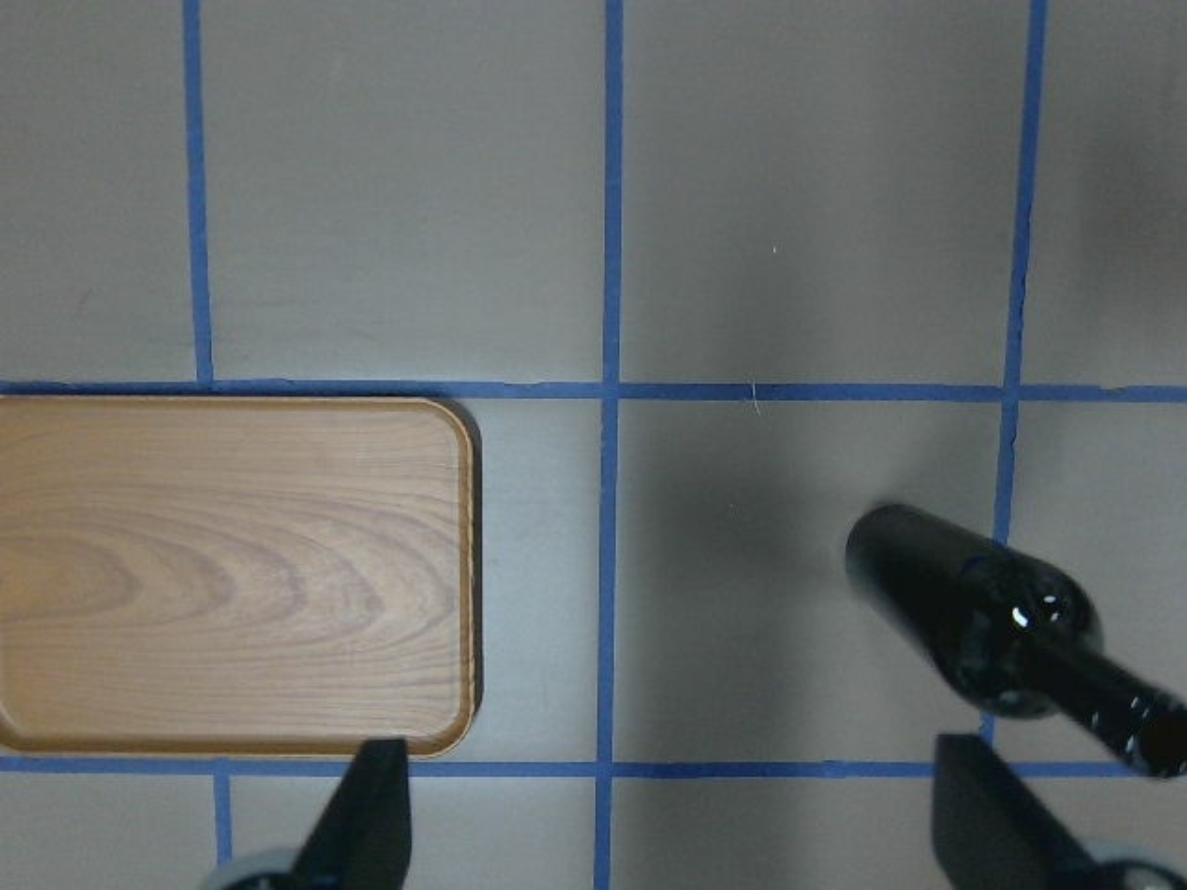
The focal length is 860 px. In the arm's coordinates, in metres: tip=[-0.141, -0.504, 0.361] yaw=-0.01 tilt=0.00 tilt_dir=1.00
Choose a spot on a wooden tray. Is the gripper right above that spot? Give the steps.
Wooden tray: at (236, 575)
Where the gripper would land: (618, 479)
Gap right in the image ≈ -0.235 m
Gap up in the image ≈ -0.056 m
Image right, in the arm's axes = (cos(yaw), sin(yaw)) = (cos(-0.01), sin(-0.01)) = (1.000, -0.010)
Image up, in the arm's axes = (-sin(yaw), cos(yaw)) = (0.010, 1.000)
Move = gap right × image right + gap up × image up = -0.235 × (1.000, -0.010) + (-0.056) × (0.010, 1.000) = (-0.236, -0.054) m
New position = tip + move = (-0.141, -0.504) + (-0.236, -0.054) = (-0.377, -0.558) m
Length of the move = √((-0.236)² + (-0.054)²) = 0.242 m
Lined up (within 0.02 m)? 0.242 ≥ 0.02, so no
